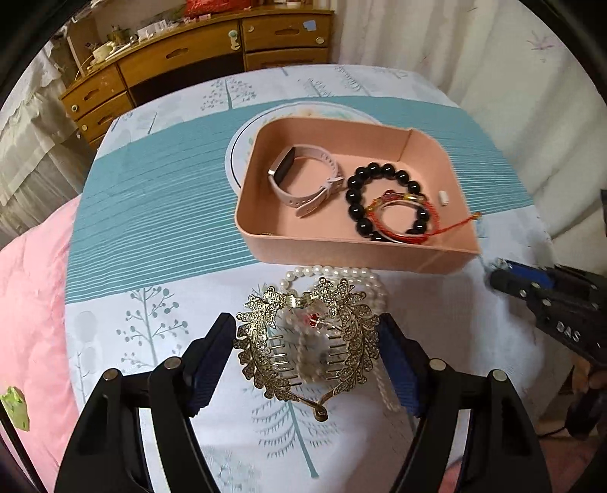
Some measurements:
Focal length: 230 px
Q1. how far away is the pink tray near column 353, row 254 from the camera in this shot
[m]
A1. Around 0.157 m

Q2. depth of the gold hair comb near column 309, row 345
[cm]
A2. Around 15.5 cm

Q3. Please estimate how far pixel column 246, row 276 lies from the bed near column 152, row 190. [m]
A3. Around 0.152 m

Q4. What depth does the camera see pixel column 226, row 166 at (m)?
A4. Around 0.220 m

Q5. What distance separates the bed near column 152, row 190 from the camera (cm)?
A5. Around 20.9 cm

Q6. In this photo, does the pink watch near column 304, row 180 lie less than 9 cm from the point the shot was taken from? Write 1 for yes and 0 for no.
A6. 0

